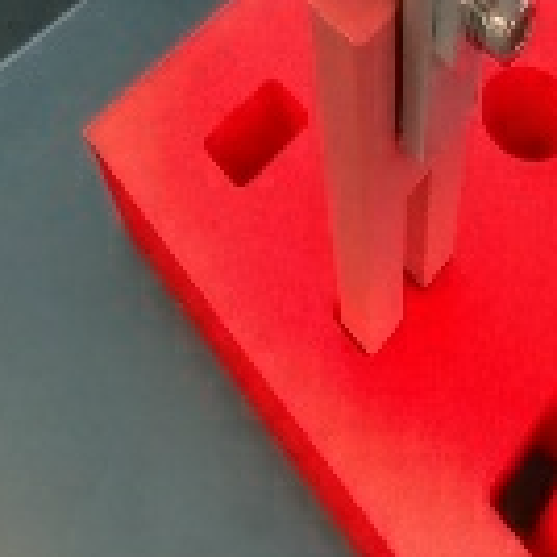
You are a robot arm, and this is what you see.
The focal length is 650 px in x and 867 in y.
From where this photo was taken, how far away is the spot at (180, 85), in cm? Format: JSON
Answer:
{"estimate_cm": 25.4}
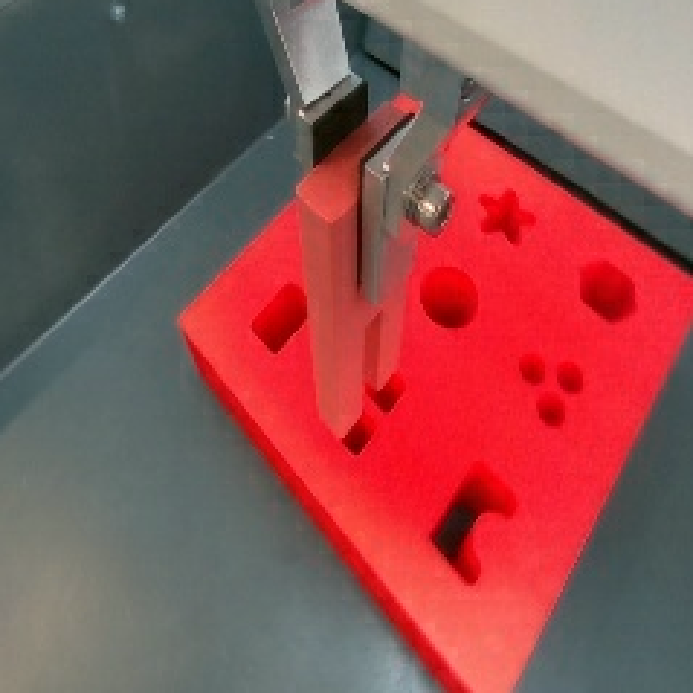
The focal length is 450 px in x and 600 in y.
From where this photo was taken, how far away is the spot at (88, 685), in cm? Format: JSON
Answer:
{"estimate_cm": 23.7}
